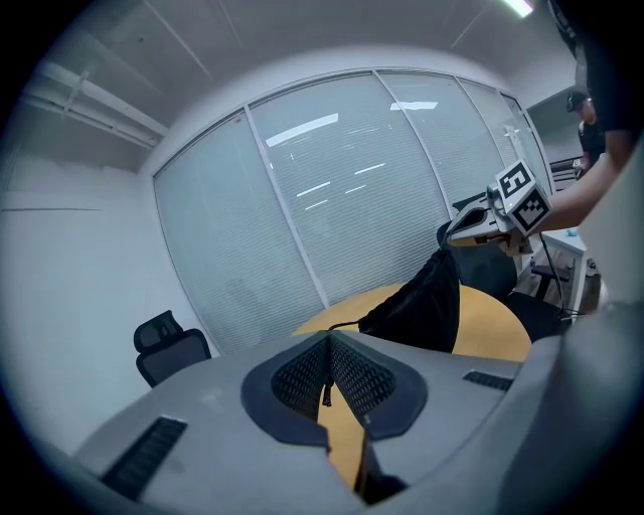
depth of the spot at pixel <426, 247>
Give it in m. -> 0.945 m
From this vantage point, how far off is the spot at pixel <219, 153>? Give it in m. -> 0.855 m
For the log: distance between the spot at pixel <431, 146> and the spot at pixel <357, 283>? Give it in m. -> 1.151 m
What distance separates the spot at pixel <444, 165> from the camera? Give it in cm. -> 85.0 cm
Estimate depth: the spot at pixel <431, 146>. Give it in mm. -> 831 mm
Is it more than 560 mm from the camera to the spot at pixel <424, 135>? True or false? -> true
